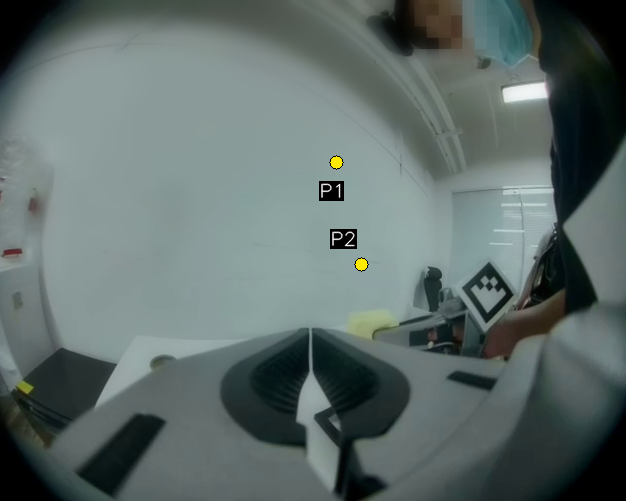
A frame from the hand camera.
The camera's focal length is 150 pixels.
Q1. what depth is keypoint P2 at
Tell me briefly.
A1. Close to 107 cm.

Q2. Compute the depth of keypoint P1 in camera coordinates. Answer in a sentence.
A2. That's 91 cm.

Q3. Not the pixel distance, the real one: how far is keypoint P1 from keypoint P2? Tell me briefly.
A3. About 72 cm apart.

